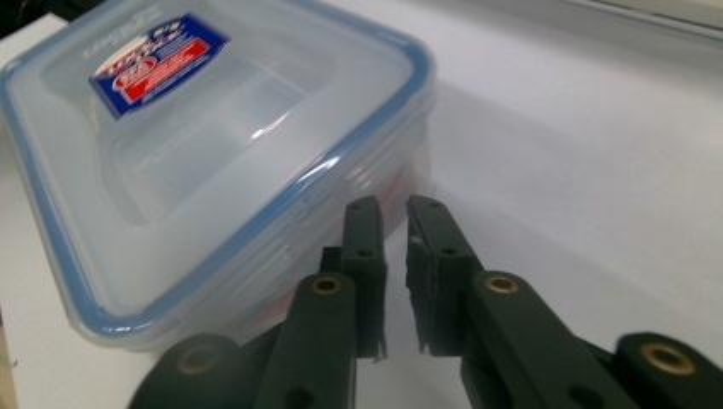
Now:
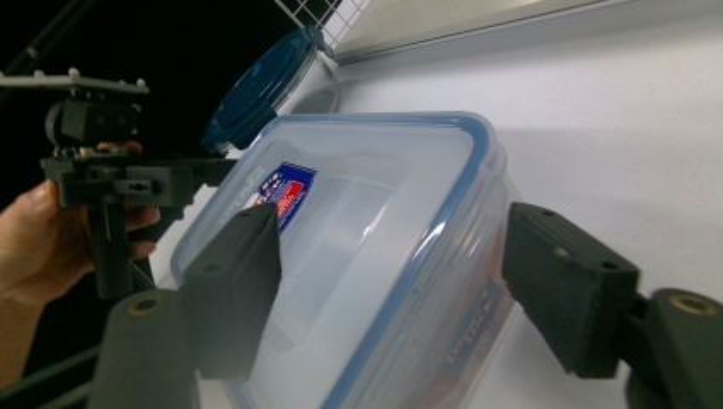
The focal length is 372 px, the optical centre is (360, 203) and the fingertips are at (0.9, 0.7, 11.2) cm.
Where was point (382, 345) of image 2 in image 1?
[255, 244]
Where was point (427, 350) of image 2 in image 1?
[297, 260]
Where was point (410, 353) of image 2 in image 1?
[281, 258]
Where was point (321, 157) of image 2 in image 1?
[237, 25]
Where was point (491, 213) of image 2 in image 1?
[404, 149]
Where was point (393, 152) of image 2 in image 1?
[325, 51]
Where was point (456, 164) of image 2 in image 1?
[387, 87]
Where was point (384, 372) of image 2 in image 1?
[249, 270]
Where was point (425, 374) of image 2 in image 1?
[287, 281]
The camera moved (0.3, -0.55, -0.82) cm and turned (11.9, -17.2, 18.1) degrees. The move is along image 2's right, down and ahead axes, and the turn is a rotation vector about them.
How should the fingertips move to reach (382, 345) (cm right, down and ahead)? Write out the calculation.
Same point in image 1: (255, 244)
Lens distortion: small
Corrected for the turn = (255, 244) rotated by (-11.9, 17.2, -18.1) degrees = (396, 336)
Parallax in x = 396 - 382 = 14 px
Pixels from centre = 396 - 360 = 36 px
Depth = (focal length · move right - pixels from centre · move ahead) / parallax = (372 · 0.3 - 36 · (-0.82)) / 14 = (111.6 - (-29.52)) / 14 = 141.12 / 14 = 10.1 cm
Right of the camera = (x - centre x) · depth / focal length = (382 - 360) · 10.1 / 372 = 0.6 cm
Down from the camera = (y - centre y) · depth / focal length = (345 - 203) · 10.1 / 372 = 3.9 cm
From the fingertips = (right, down, depth) - fingertips = (0.6, 3.9, 10.1) - (0.9, 0.7, 11.2) = (-0.3, 3.2, -1.1) cm
If I closed now, would that point be between the fingertips? no
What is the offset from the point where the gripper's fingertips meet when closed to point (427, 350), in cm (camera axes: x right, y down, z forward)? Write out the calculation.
Same point in image 1: (297, 260)
Lens distortion: small
Corrected for the turn = (297, 260) rotated by (-11.9, 17.2, -18.1) degrees = (443, 342)
Parallax in x = 443 - 427 = 16 px
Pixels from centre = 443 - 360 = 83 px
Depth = (focal length · move right - pixels from centre · move ahead) / parallax = (372 · 0.3 - 83 · (-0.82)) / 16 = (111.6 - (-68.06)) / 16 = 179.66 / 16 = 11.2 cm
Right of the camera = (x - centre x) · depth / focal length = (427 - 360) · 11.2 / 372 = 2.0 cm
Down from the camera = (y - centre y) · depth / focal length = (350 - 203) · 11.2 / 372 = 4.4 cm
From the fingertips = (right, down, depth) - fingertips = (2.0, 4.4, 11.2) - (0.9, 0.7, 11.2) = (1.1, 3.7, 0.0) cm
If I closed now, would that point be between the fingertips? no
